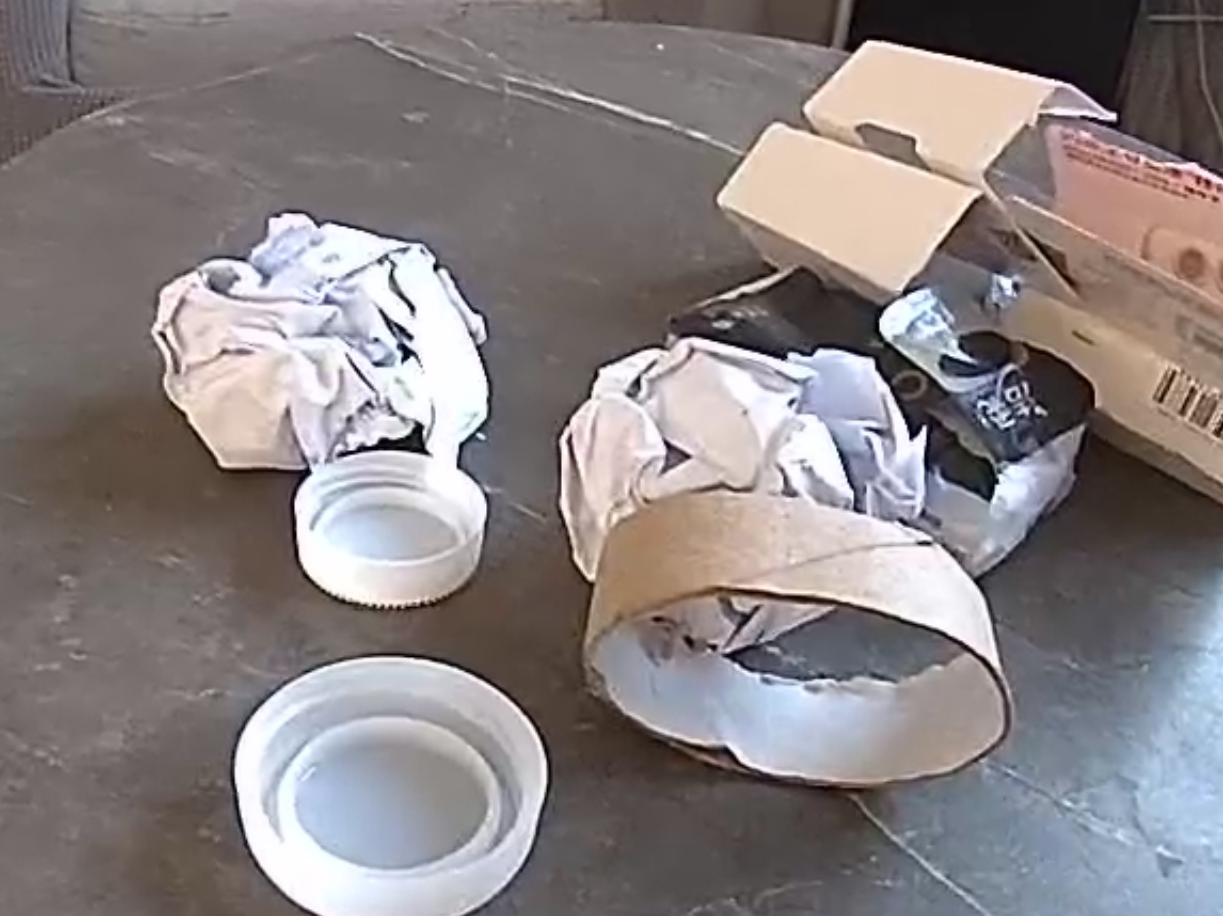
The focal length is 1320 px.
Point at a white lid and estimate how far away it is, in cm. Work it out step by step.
Position in the image: (389, 788)
Opposite edges: (237, 795), (545, 795)
Span in the image = 545 - 237 = 308 px
True span ~ 4.1 cm
Depth = focal length * true span / span in the image = 1320 * 4.1 / 308 = 17.6 cm
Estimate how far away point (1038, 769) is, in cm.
19.0
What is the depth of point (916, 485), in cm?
19.3
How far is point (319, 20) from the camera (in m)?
1.029
